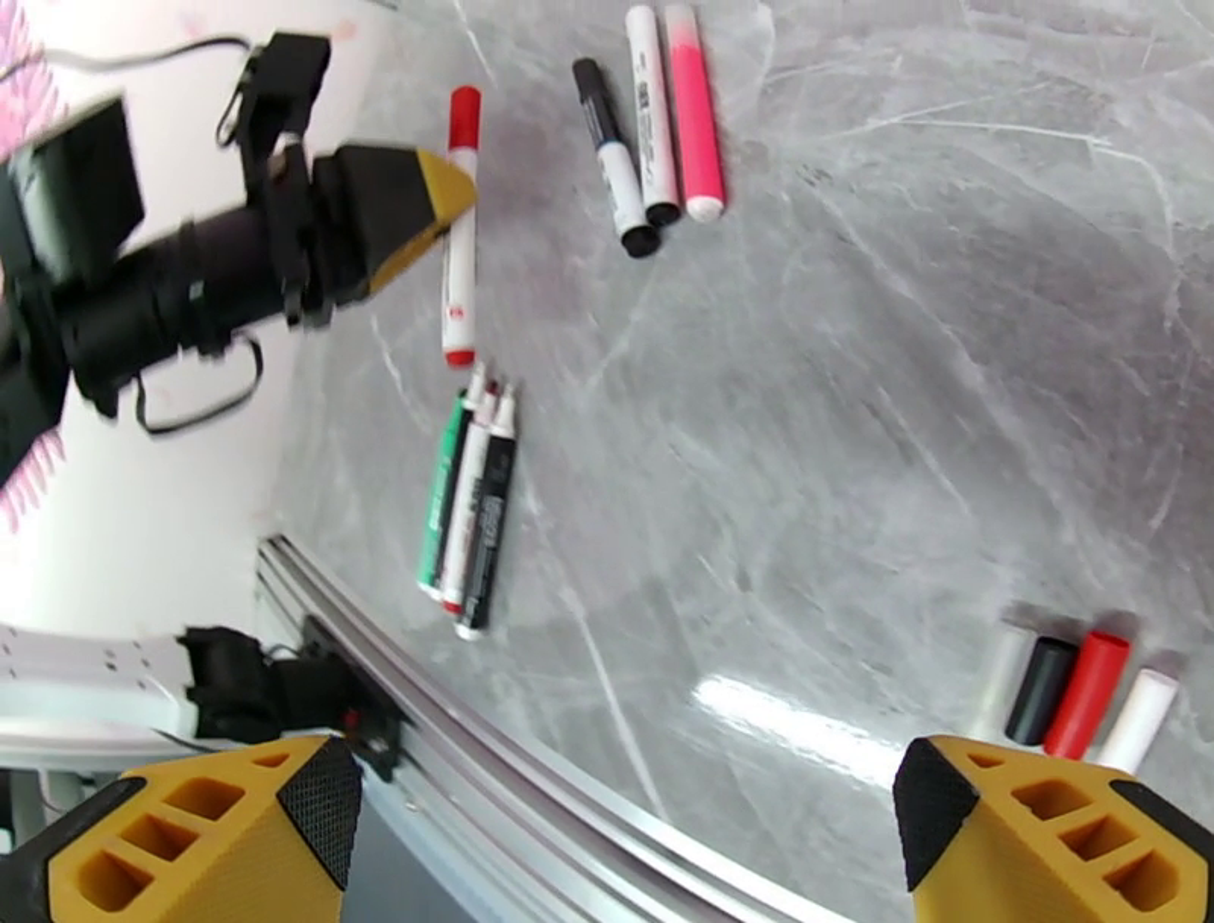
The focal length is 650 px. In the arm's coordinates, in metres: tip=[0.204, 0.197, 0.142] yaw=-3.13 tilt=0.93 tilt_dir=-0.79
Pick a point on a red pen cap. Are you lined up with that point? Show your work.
Red pen cap: at (1107, 652)
Spot straight below the gripper: (911, 652)
Gap right in the image ≈ 0.069 m
Gap up in the image ≈ 0.001 m
Image right, in the arm's axes = (cos(yaw), sin(yaw)) = (cos(-3.13), sin(-3.13)) = (-1.000, -0.012)
Image up, in the arm's axes = (-sin(yaw), cos(yaw)) = (0.012, -1.000)
Move = gap right · image right + gap up · image up = 0.069 · (-1.000, -0.012) + 0.001 · (0.012, -1.000) = (-0.069, -0.002) m
Target = tip + move = (0.204, 0.197) + (-0.069, -0.002) = (0.135, 0.195) m
Length of the move = √((-0.069)² + (-0.002)²) = 0.069 m
Lined up (within 0.02 m)? 0.069 ≥ 0.02, so no
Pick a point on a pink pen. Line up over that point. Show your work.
Pink pen: at (689, 75)
Spot straight below the gripper: (911, 652)
Gap right in the image ≈ -0.068 m
Gap up in the image ≈ 0.249 m
Image right, in the arm's axes = (cos(yaw), sin(yaw)) = (cos(-3.13), sin(-3.13)) = (-1.000, -0.012)
Image up, in the arm's axes = (-sin(yaw), cos(yaw)) = (0.012, -1.000)
Move = gap right · image right + gap up · image up = -0.068 · (-1.000, -0.012) + 0.249 · (0.012, -1.000) = (0.071, -0.248) m
Target = tip + move = (0.204, 0.197) + (0.071, -0.248) = (0.275, -0.051) m
Length of the move = √(0.071² + (-0.248)²) = 0.258 m
Lined up before the move (within 0.02 m)? 0.258 ≥ 0.02, so no
